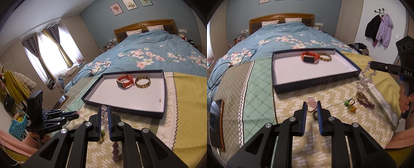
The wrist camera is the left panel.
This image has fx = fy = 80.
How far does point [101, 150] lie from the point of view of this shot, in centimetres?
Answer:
In camera coordinates, point [101, 150] has a depth of 15.4 cm.
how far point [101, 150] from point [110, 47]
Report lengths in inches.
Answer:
The actual distance between point [101, 150] and point [110, 47] is close to 103.5 in.
